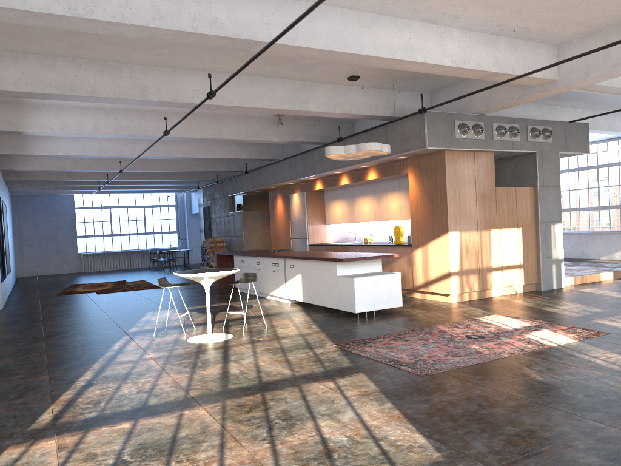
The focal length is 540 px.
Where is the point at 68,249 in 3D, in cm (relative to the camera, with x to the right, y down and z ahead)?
(-1201, 20, 2439)

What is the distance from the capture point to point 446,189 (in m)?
9.44

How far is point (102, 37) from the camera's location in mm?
6709

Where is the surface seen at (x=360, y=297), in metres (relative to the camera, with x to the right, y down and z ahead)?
(0.42, 0.82, 8.36)

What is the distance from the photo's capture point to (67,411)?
4.61 metres

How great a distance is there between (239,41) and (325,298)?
4.72 metres

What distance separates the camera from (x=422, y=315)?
8469 millimetres

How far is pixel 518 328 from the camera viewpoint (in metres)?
6.97

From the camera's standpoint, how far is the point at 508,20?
683 cm

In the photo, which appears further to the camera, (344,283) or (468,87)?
(468,87)

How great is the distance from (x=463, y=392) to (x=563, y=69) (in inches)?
220

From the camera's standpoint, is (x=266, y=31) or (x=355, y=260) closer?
(x=266, y=31)

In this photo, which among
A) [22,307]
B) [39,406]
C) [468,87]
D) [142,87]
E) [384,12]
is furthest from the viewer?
[22,307]

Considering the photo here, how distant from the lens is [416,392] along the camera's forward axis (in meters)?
4.61

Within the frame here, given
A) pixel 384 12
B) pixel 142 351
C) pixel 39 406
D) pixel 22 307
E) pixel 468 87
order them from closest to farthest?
pixel 39 406 < pixel 384 12 < pixel 142 351 < pixel 468 87 < pixel 22 307

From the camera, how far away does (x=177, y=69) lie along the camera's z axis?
8.12 meters

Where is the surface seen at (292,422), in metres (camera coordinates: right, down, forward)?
(-0.31, 1.34, 4.07)

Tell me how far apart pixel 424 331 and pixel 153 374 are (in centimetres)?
345

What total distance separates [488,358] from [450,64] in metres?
3.79

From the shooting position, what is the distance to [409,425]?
153 inches

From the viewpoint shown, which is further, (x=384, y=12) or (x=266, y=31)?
(x=384, y=12)

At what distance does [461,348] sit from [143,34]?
4.73 meters

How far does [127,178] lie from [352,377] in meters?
15.7
